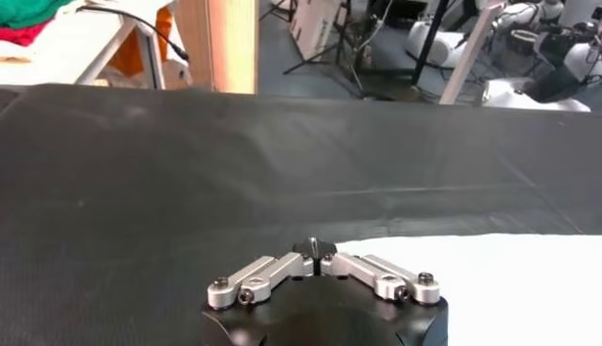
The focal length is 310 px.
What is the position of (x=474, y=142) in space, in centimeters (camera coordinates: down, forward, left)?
(-3.7, 35.4, -19.9)

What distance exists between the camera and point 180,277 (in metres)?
0.198

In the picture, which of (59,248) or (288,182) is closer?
(59,248)

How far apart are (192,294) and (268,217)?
0.254ft

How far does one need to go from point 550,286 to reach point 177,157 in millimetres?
316

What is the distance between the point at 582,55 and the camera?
4.938 feet

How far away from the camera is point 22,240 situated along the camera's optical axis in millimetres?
203

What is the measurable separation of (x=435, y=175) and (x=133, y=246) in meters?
0.269

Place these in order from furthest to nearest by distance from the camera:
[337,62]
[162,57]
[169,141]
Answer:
1. [337,62]
2. [162,57]
3. [169,141]

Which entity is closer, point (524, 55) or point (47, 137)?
point (47, 137)

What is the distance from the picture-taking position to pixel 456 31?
265.2 centimetres

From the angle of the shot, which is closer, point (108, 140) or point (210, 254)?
point (210, 254)

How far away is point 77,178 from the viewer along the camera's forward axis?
0.808ft

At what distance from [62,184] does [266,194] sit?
159mm

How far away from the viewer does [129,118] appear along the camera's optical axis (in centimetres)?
30.8

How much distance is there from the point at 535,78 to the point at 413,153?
222.6 cm

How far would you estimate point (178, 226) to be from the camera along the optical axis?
22.6cm

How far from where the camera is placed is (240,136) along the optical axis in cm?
30.9

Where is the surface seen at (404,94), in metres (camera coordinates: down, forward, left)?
(-0.537, 2.075, -0.697)

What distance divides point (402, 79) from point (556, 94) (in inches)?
36.24

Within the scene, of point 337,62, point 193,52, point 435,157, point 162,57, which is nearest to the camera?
point 435,157

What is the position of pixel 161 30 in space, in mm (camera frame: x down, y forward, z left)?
(-384, 820, 375)

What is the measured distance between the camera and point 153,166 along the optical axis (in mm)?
265
